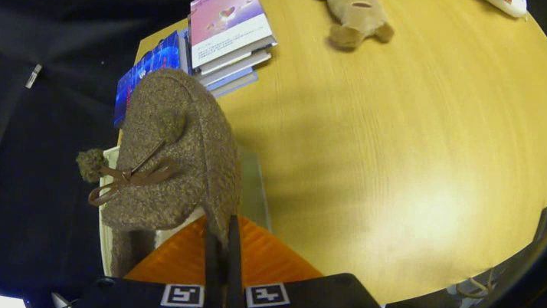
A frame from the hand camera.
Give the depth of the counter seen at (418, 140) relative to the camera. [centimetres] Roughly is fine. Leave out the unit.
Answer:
34
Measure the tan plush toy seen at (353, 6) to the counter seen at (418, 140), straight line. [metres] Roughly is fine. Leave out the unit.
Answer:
0.28
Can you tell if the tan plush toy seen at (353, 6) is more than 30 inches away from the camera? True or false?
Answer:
false
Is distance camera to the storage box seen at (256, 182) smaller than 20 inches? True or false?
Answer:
true
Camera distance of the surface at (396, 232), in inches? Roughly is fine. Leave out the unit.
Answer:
13
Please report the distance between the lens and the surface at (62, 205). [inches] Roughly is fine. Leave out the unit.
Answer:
26
